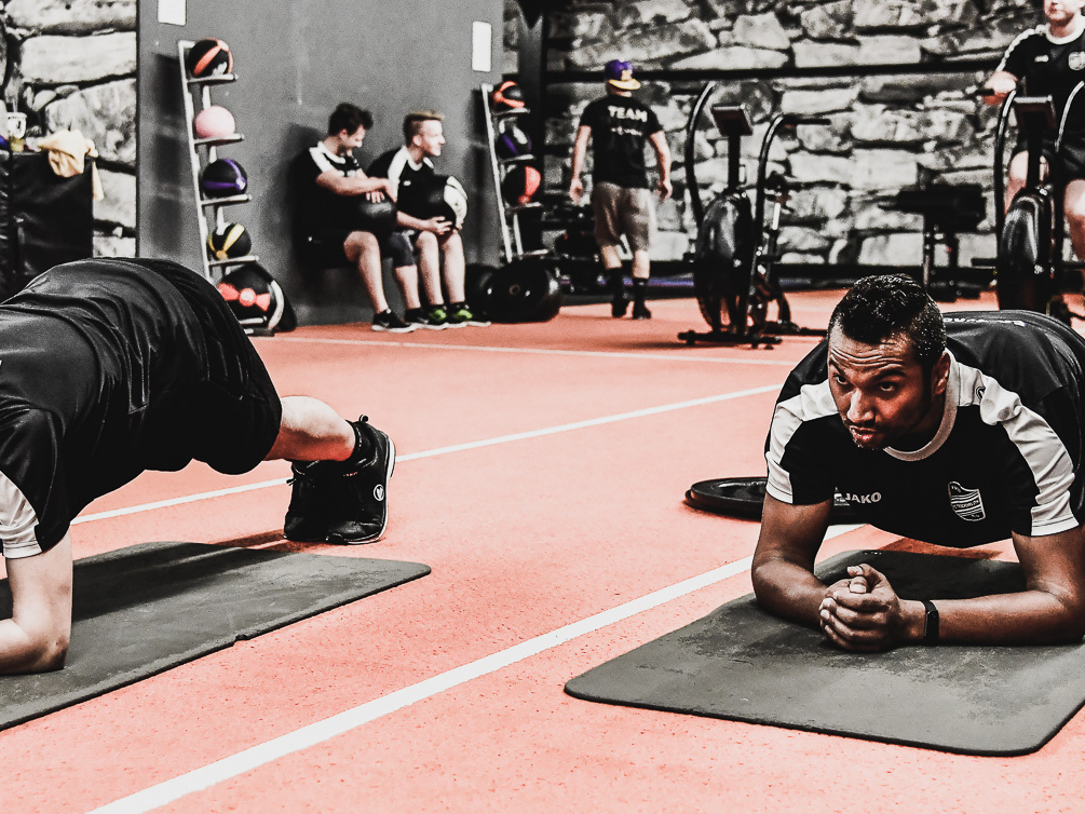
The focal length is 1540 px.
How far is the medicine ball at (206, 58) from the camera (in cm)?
860.9
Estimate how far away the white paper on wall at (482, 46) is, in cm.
1144.5
